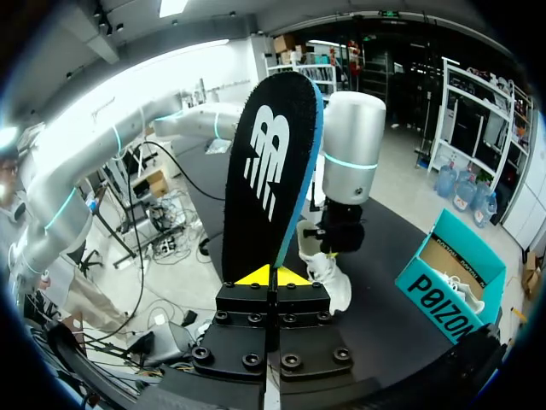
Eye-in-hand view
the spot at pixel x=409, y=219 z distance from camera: 59.6 inches.
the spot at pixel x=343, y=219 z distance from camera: 13.1 inches.
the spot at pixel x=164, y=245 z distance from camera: 64.9 inches.
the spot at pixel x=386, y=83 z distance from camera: 145.6 inches.
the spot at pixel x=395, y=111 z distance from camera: 162.4 inches.
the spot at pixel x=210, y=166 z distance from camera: 46.7 inches.
